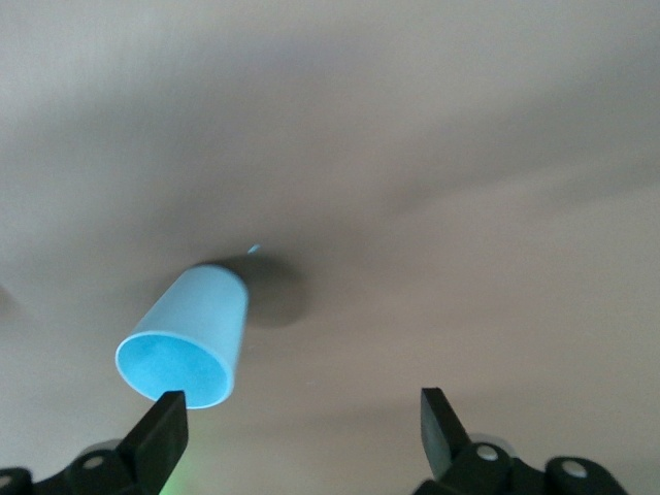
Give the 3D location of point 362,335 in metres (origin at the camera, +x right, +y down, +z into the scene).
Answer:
(0.025, 0.073, 0.335)

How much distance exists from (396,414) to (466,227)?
8.54 inches

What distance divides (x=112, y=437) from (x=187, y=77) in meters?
0.413

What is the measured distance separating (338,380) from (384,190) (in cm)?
19.5

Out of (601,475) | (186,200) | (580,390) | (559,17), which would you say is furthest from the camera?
(580,390)

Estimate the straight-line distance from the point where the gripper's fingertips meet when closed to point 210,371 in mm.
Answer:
131

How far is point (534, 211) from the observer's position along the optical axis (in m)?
0.260

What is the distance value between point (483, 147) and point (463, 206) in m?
0.040

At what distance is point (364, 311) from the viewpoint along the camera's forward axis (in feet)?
1.049

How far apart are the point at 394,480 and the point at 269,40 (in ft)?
1.518

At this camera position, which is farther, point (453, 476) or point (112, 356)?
point (112, 356)

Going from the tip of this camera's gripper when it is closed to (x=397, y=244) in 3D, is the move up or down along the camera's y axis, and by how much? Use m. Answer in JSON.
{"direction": "up", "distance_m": 0.063}

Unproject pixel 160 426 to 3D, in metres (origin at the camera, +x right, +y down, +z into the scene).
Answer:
(-0.055, 0.056, 0.126)

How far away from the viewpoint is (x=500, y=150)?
9.39 inches

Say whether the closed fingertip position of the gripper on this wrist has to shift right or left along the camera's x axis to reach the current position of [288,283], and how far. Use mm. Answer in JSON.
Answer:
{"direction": "left", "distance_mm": 23}

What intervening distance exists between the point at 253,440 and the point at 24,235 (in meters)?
0.296

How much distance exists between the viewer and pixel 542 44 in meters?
0.206

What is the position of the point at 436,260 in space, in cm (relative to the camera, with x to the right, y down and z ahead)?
(7.5, 0.8, 28.7)

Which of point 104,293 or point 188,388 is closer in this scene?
point 188,388

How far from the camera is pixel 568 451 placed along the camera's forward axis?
40.0cm

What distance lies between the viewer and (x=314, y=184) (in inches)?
10.10

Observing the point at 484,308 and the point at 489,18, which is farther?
the point at 484,308

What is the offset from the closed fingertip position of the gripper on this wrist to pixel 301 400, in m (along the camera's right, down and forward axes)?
(-0.019, 0.087, 0.221)

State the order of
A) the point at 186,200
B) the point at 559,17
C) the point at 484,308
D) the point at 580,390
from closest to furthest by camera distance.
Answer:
the point at 559,17, the point at 186,200, the point at 484,308, the point at 580,390

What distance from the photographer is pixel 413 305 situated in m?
0.313

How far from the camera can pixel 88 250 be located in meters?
0.300

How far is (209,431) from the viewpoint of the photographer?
42.9cm
